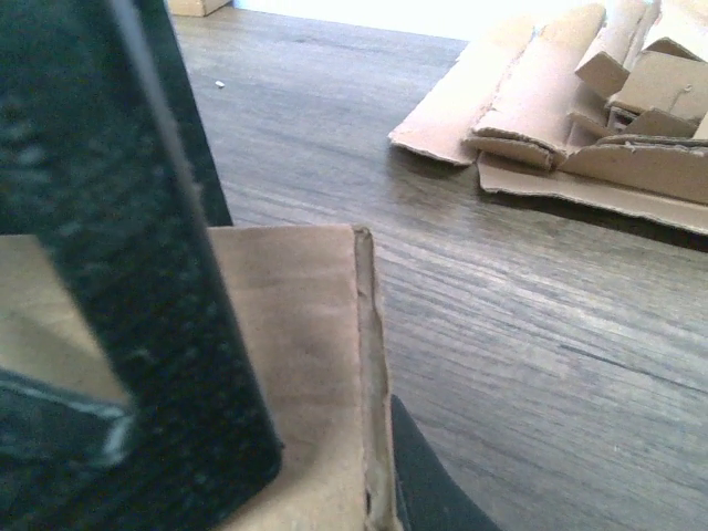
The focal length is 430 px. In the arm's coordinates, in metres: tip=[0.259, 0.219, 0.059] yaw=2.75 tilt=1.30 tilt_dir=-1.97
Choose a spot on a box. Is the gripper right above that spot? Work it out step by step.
Box: pixel (301, 282)
Where the gripper would land: (358, 508)
Offset right in the image ≈ -0.010 m
Offset up in the image ≈ 0.007 m
Image right, in the arm's axes = (cos(yaw), sin(yaw)) = (cos(2.75), sin(2.75)) = (-0.924, 0.382)
Image up, in the arm's axes = (-sin(yaw), cos(yaw)) = (-0.382, -0.924)
Move = offset right × image right + offset up × image up = -0.010 × (-0.924, 0.382) + 0.007 × (-0.382, -0.924) = (0.007, -0.010) m
Target = tip + move = (0.259, 0.219) + (0.007, -0.010) = (0.266, 0.209) m
Distance to move = √(0.007² + (-0.010)²) = 0.012 m
Lined up (within 0.02 m)? 0.012 < 0.02, so yes
